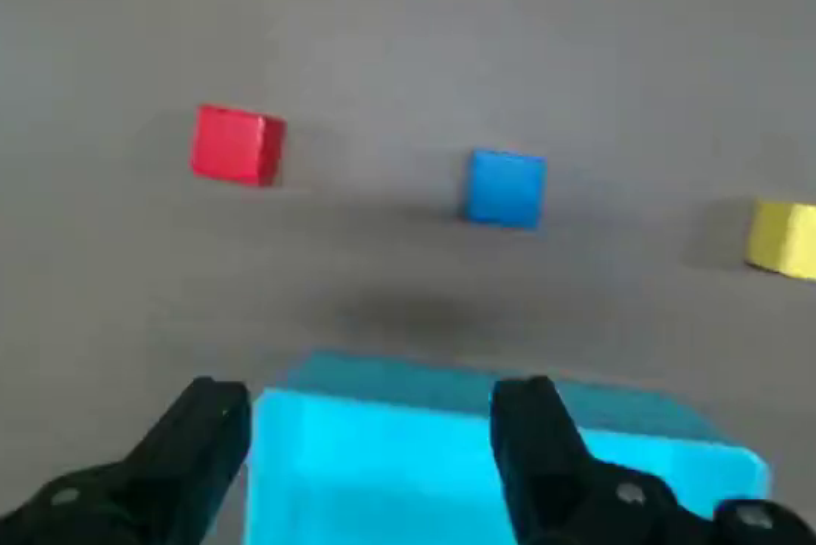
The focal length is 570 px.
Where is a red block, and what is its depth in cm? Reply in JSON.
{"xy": [236, 144], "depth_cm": 39.8}
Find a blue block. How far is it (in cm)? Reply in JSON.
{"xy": [505, 180], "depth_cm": 39.0}
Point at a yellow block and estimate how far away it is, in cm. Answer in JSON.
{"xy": [807, 241], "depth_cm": 38.5}
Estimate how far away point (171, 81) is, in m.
0.440
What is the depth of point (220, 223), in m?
0.450
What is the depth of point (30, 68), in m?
0.444
